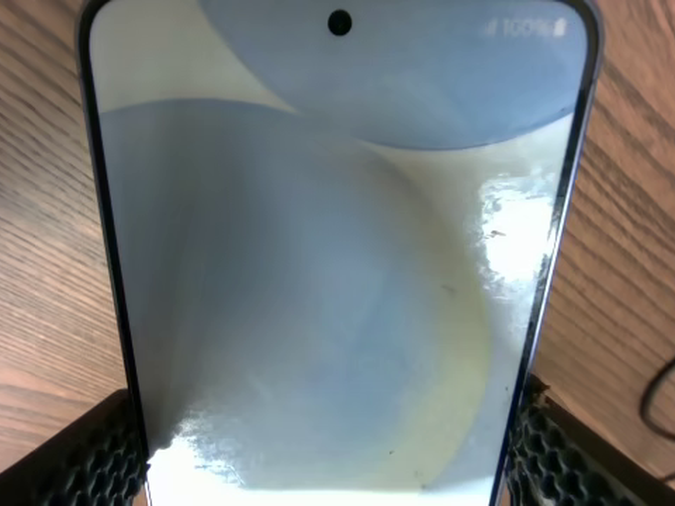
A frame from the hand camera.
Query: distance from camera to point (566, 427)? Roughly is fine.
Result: Point (566, 427) sits about 3 inches away.
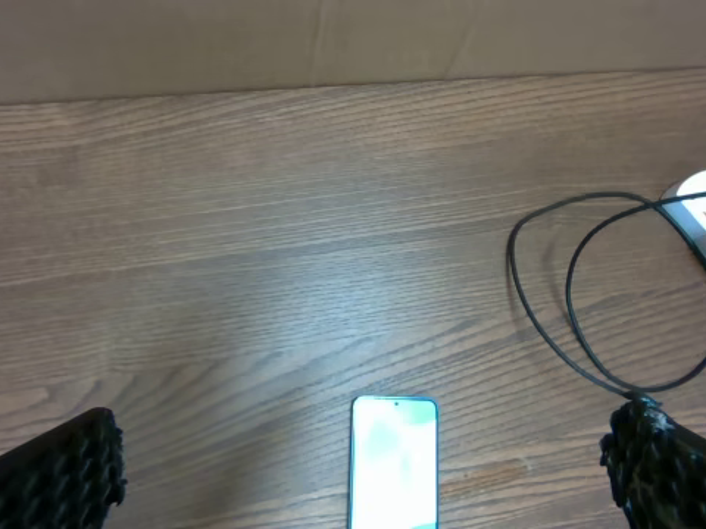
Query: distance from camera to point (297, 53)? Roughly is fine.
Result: Point (297, 53) sits about 17 inches away.
